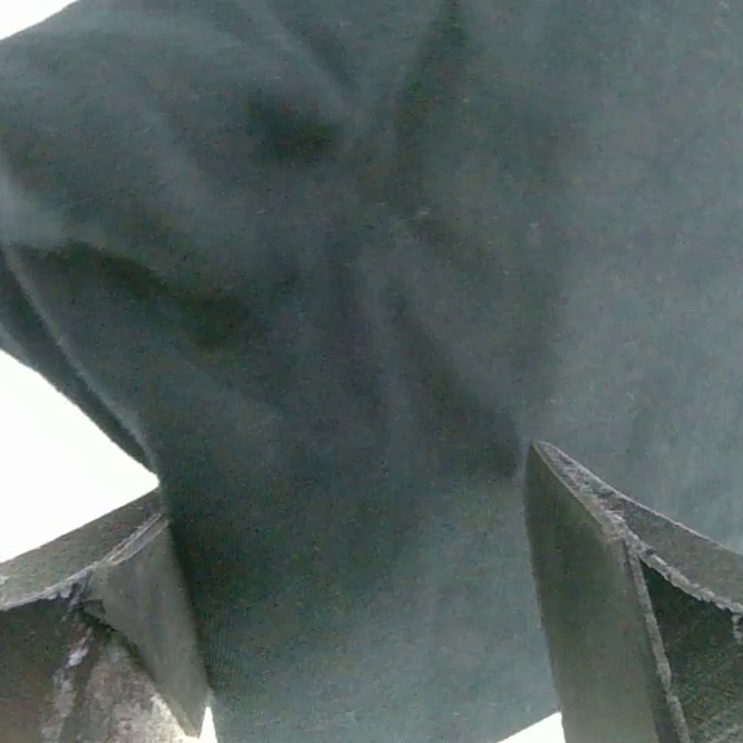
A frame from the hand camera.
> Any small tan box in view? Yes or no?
No.
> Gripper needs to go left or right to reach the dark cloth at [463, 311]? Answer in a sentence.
Relative to my fingers, the dark cloth at [463, 311] is on my right.
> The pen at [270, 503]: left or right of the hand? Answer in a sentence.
I can't tell, because I don't see any pen.
